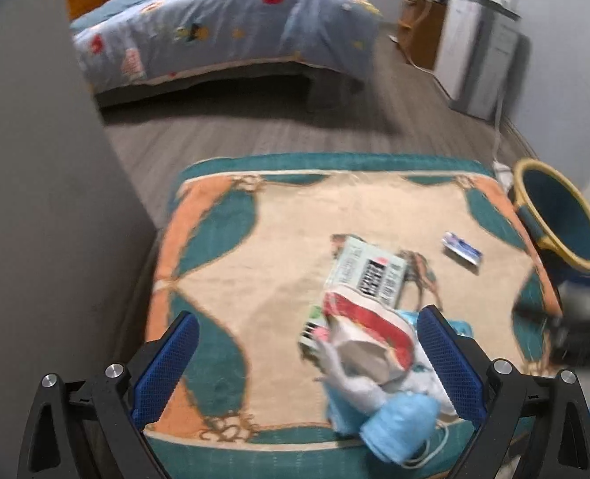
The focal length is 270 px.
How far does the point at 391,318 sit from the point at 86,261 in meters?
0.40

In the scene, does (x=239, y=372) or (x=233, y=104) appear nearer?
(x=239, y=372)

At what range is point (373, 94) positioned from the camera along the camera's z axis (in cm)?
104.4

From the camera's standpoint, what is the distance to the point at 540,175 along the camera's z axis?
0.38 metres

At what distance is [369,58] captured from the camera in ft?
2.33

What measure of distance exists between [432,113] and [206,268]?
1.13 m

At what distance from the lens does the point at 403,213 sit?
33.3 centimetres

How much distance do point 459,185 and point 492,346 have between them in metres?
0.24

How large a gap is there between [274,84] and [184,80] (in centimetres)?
40.5

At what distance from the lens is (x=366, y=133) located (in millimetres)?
849

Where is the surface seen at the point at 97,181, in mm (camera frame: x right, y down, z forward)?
(-293, -84, 317)

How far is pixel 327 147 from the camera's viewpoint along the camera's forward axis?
0.80 meters

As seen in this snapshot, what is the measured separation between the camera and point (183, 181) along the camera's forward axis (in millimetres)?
374

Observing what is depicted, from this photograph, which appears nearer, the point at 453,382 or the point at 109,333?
the point at 453,382

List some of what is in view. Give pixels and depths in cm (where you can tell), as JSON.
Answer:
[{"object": "red-and-white cup", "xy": [367, 328]}, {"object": "counter", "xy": [265, 280], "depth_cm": 28.3}]

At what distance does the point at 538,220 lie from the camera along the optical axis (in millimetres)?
285

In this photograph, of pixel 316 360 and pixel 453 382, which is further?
pixel 316 360

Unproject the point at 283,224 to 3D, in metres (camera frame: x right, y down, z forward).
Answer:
(-0.014, -0.018, 0.325)
